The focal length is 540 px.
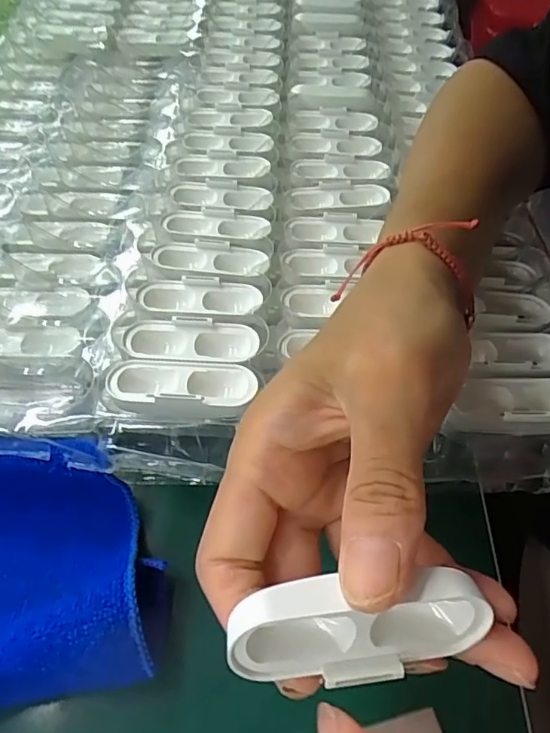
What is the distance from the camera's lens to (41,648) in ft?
0.661

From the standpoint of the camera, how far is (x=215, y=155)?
0.368m

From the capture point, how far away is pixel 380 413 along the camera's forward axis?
137 millimetres

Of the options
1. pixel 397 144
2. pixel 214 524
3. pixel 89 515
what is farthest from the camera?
pixel 397 144

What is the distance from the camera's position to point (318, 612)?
0.416ft

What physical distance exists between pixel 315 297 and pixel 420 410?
159 millimetres

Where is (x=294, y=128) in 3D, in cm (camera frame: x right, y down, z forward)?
(1.5, -17.5, 39.3)

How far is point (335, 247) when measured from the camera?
1.018ft

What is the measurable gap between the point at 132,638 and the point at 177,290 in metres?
0.168

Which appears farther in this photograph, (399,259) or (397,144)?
(397,144)

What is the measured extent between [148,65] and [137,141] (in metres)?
0.104

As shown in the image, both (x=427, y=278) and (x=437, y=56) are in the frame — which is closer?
(x=427, y=278)

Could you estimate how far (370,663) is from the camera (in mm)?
137

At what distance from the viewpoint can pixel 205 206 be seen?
1.099 ft

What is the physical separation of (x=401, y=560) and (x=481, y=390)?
0.456ft

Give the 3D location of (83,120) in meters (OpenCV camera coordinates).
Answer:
(-0.149, -0.192, 0.417)

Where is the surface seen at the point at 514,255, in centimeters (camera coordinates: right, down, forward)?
(14.0, -6.5, 31.2)

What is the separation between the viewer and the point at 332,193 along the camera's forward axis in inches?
13.60

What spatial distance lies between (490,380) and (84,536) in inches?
8.01

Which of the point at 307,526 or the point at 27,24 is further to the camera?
the point at 27,24

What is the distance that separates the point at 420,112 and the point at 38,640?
42.2cm

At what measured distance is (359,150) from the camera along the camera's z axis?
0.378m

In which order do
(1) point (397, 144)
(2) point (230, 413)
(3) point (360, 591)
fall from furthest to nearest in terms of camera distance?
(1) point (397, 144) → (2) point (230, 413) → (3) point (360, 591)
